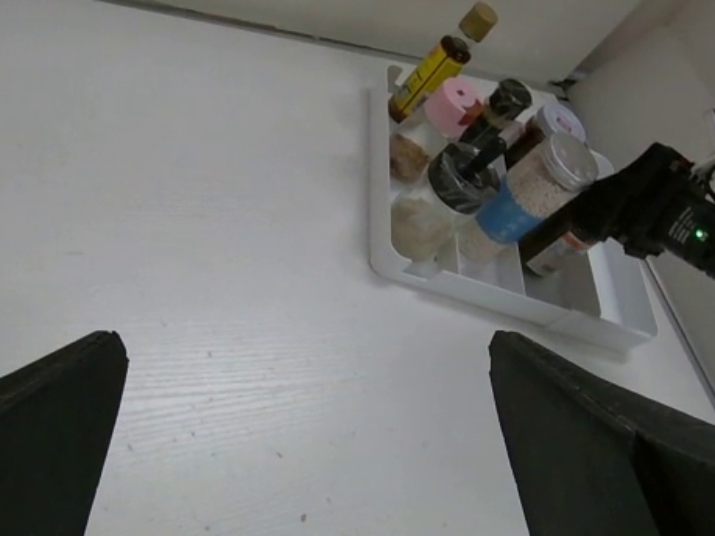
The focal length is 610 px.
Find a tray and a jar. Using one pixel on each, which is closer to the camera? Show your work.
Tray: pixel (597, 303), depth ~ 66.8 cm
Jar: pixel (560, 167), depth ~ 52.3 cm
Compare the depths: 52.3 < 66.8
Closer to the camera: jar
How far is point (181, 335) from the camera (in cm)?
45.0
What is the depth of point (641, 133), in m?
0.88
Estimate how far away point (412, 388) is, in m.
0.53
